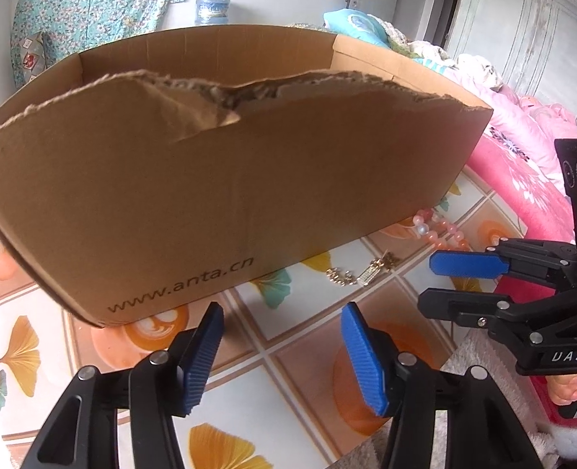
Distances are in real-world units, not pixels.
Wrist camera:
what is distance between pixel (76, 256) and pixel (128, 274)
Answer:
2.4 centimetres
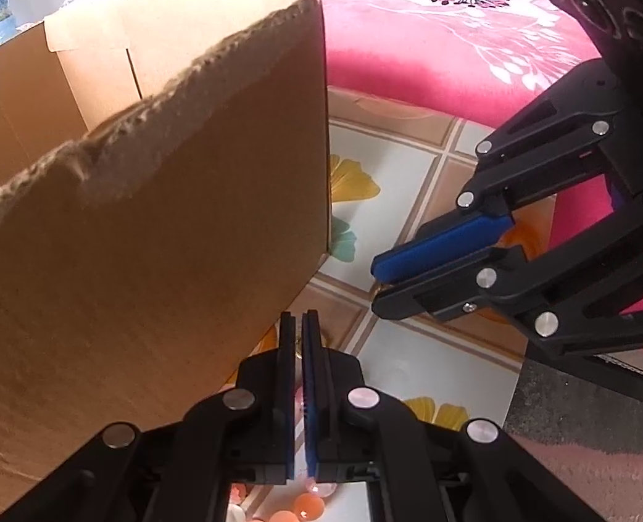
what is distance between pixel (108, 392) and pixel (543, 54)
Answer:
37.8 centimetres
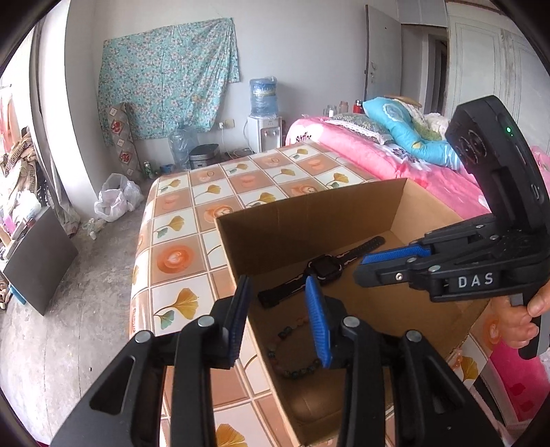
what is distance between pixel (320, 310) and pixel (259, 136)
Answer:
196.7 centimetres
